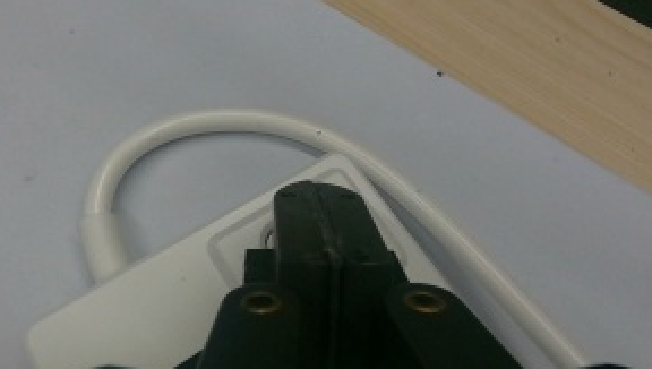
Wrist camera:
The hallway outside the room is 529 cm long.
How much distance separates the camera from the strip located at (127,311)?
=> 98 millimeters
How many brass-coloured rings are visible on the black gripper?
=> Two
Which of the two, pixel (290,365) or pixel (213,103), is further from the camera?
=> pixel (213,103)
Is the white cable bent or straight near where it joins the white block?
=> Bent
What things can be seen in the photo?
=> White plastic block, white cable, black gripper, wooden surface
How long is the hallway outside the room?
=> 529 cm
